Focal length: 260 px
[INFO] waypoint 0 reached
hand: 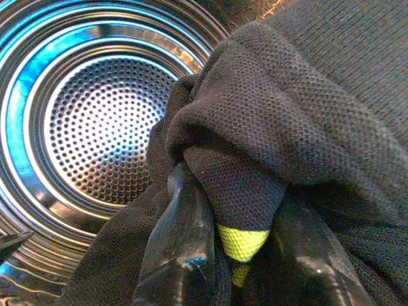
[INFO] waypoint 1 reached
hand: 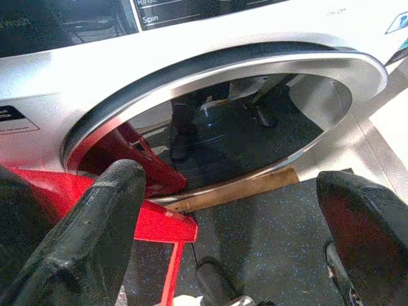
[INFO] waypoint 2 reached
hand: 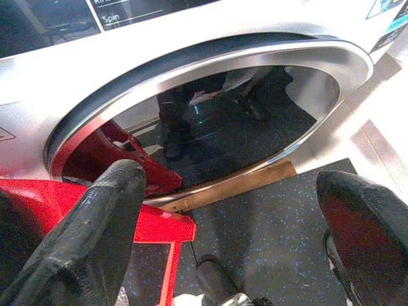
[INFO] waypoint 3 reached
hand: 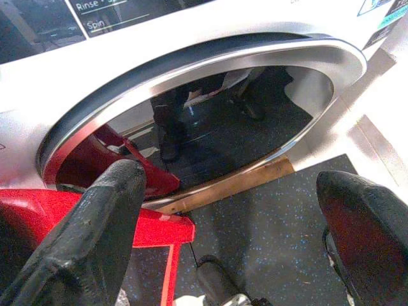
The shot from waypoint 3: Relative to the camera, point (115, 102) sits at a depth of 8 inches.
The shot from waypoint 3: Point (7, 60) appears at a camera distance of 6 inches.
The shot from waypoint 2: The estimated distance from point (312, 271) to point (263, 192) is 9 inches.
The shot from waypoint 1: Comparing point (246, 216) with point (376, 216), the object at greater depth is point (246, 216).
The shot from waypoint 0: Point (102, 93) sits 20 inches from the camera.
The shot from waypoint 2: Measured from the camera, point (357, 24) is 10 inches away.
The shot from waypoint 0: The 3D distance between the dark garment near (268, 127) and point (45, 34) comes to 20 inches.
